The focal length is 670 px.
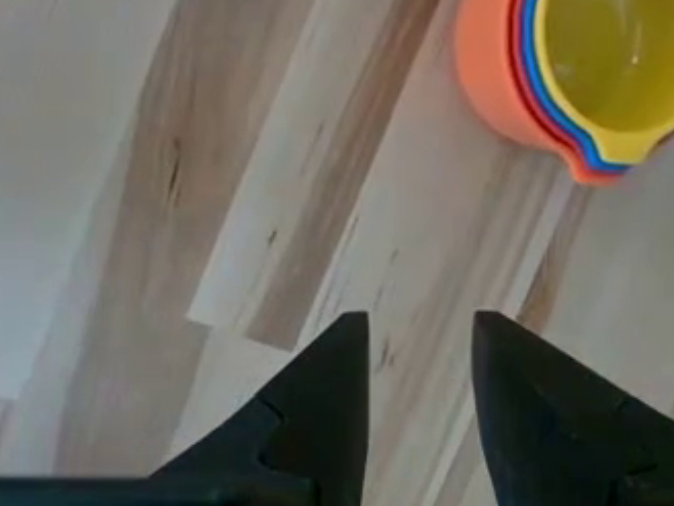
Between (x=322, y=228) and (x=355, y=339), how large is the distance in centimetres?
16.4

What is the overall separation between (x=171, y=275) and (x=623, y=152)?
0.540 ft

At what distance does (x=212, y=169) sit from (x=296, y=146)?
0.105ft

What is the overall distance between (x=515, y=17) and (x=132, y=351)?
7.02 inches

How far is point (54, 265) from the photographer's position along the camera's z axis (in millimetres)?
239

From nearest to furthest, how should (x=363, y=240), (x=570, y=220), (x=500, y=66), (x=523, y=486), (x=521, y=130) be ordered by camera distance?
(x=523, y=486) < (x=500, y=66) < (x=521, y=130) < (x=363, y=240) < (x=570, y=220)

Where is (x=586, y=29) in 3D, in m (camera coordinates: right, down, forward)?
(0.093, -0.083, 0.240)

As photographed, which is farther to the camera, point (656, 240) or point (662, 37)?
point (656, 240)

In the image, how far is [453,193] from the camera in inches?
10.59

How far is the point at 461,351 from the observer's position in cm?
28.5

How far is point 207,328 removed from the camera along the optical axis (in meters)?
0.257

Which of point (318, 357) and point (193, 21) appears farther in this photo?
point (193, 21)

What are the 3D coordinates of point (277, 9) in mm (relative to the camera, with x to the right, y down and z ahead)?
(-21, -88, 237)

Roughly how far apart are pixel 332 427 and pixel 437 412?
9.09 inches

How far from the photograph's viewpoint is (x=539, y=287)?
0.288 meters

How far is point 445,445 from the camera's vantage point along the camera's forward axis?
0.963 feet

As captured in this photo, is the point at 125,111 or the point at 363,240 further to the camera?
the point at 363,240

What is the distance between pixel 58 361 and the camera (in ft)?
0.807

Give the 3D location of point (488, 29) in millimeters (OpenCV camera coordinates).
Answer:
(50, -73, 213)

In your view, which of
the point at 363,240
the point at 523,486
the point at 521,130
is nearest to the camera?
the point at 523,486

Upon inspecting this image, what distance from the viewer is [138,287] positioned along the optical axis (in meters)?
0.247

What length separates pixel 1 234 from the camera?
0.762ft

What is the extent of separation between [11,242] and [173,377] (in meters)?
0.076
